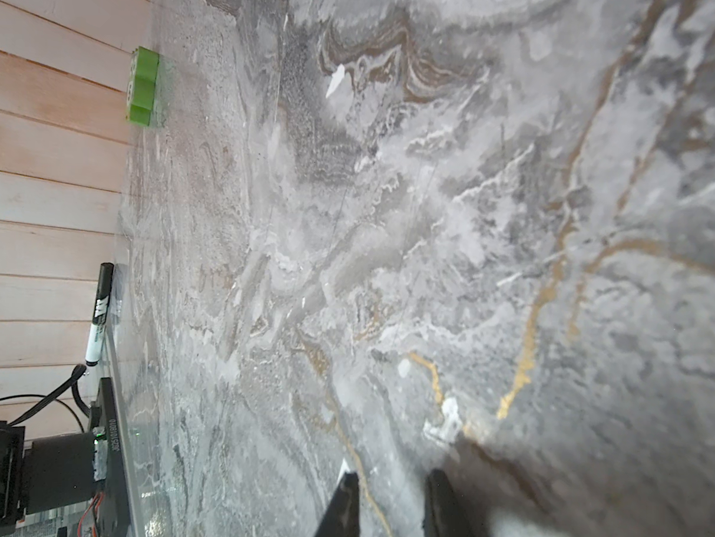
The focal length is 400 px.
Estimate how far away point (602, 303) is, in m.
0.074
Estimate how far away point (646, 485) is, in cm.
6.6
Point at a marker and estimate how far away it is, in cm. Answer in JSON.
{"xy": [108, 266], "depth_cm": 52.5}
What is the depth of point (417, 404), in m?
0.106
